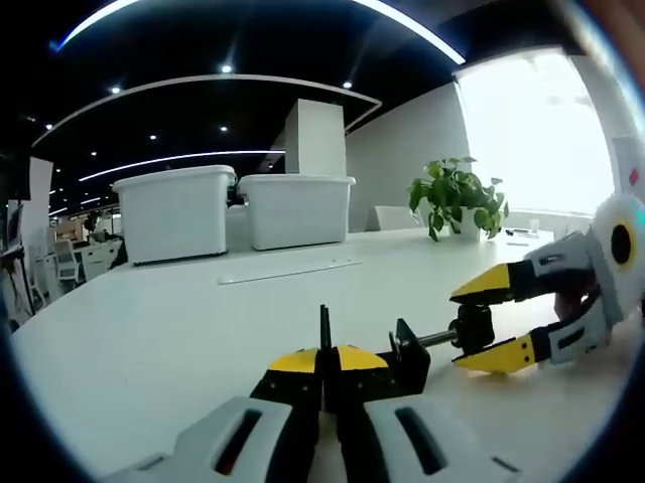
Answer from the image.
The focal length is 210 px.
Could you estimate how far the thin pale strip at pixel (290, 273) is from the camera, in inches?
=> Around 15.5 inches
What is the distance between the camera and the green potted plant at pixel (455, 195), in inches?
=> Around 25.2 inches
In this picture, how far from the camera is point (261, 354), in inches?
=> Around 5.8 inches
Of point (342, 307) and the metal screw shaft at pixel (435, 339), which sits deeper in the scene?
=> Point (342, 307)
